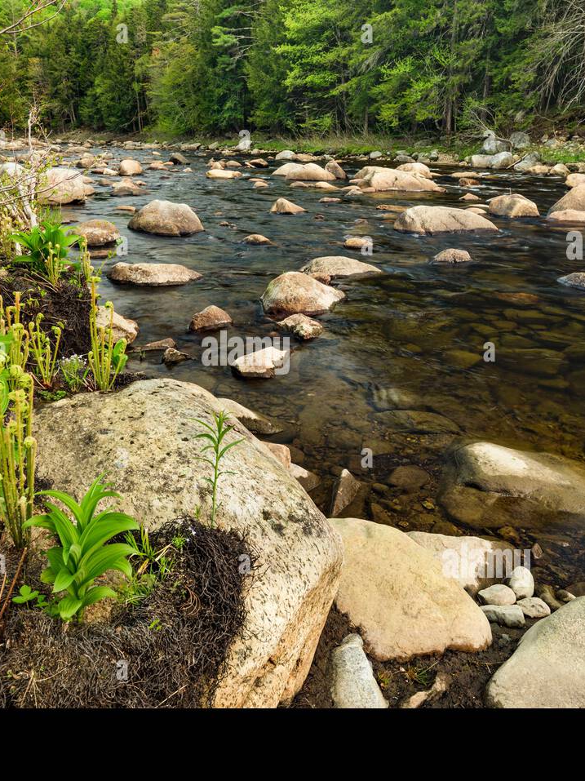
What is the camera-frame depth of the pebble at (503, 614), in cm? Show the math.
Opposite edges: (485, 615), (524, 615)
Physical size across the line of sight ≈ 22.1 cm
Apparent size = 524 - 485 = 39 px
Focal length ≈ 580 px
Distance = focal length * physical size / apparent size = 580 * 22.1 / 39 = 328.7 cm
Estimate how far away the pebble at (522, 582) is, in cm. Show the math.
Opposite edges: (521, 565), (521, 599)
Physical size across the line of sight ≈ 20.9 cm
Apparent size = 599 - 565 = 34 px
Distance = focal length * physical size / apparent size = 580 * 20.9 / 34 = 356.5 cm
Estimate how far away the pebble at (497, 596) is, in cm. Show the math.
Opposite edges: (477, 593), (515, 596)
Physical size across the line of sight ≈ 22.8 cm
Apparent size = sqrt((515 - 477)^2 + (596 - 593)^2) = 38 px
Distance = focal length * physical size / apparent size = 580 * 22.8 / 38 = 348.0 cm
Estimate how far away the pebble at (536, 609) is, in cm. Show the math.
Opposite edges: (519, 608), (550, 608)
Physical size across the line of sight ≈ 18.0 cm
Apparent size = 550 - 519 = 31 px
Distance = focal length * physical size / apparent size = 580 * 18.0 / 31 = 336.8 cm
